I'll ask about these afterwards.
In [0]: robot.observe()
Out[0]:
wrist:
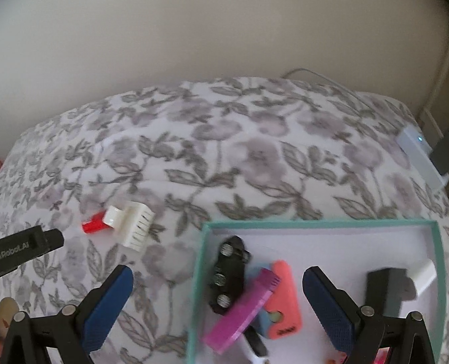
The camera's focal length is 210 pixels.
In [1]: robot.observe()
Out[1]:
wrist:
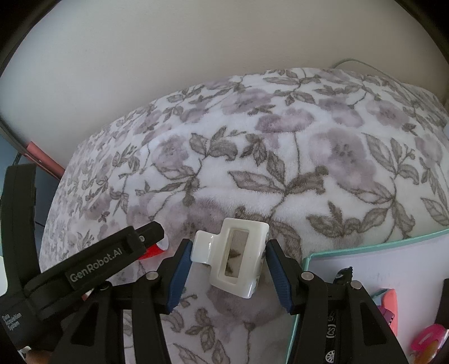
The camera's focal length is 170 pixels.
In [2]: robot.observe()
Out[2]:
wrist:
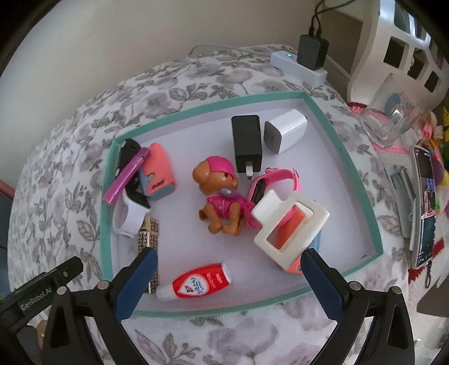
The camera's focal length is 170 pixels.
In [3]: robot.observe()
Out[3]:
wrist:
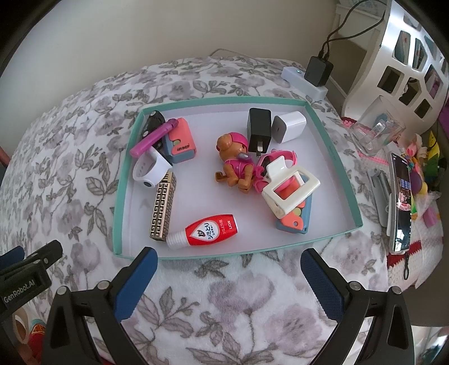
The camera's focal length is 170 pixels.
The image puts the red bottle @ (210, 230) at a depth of 0.171 m.
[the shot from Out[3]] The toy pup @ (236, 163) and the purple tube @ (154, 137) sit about 0.110 m from each other.
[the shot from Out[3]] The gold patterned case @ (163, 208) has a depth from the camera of 0.179 m.
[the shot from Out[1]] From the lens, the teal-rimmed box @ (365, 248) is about 0.081 m away.
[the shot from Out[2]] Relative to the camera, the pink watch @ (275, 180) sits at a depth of 0.168 m.
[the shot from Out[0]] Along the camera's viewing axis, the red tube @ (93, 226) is 0.218 m out.
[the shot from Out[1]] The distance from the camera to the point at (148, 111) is 0.335 m.
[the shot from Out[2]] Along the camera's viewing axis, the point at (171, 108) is 0.254 m out.
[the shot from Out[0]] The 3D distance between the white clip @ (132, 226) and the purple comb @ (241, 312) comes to 0.139 m.
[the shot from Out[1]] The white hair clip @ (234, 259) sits 0.128 m from the camera.
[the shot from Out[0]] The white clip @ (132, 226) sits 0.197 m from the camera.
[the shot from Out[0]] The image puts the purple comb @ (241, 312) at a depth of 0.134 m.
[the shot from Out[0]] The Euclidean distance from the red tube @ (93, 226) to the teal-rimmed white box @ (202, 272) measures 0.156 m.
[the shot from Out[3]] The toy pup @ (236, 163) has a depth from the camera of 0.188 m.
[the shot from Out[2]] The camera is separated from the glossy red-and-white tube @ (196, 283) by 0.137 m.
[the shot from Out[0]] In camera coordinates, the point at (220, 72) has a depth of 0.391 m.
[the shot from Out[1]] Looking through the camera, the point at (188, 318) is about 0.128 m away.
